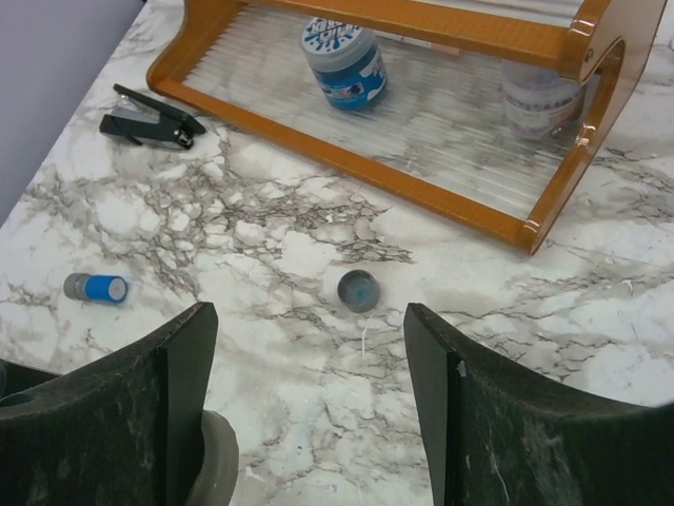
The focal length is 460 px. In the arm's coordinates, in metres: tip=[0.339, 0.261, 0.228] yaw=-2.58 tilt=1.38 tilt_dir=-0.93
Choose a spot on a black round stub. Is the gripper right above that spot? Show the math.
Black round stub: at (356, 287)
Going straight down, the gripper lands at: (425, 413)
Error right in the picture ~ -0.046 m
Error up in the picture ~ 0.102 m
Picture right, in the arm's axes = (cos(yaw), sin(yaw)) = (cos(-2.58), sin(-2.58)) = (-0.846, -0.533)
Picture up, in the arm's axes = (-sin(yaw), cos(yaw)) = (0.533, -0.846)
Move = error right * picture right + error up * picture up = -0.046 * (-0.846, -0.533) + 0.102 * (0.533, -0.846) = (0.093, -0.062) m
Target = tip + move = (0.339, 0.261) + (0.093, -0.062) = (0.432, 0.199) m
Length of the move = sqrt(0.093**2 + (-0.062)**2) = 0.112 m
Lined up (within 0.02 m)? 0.112 >= 0.02, so no
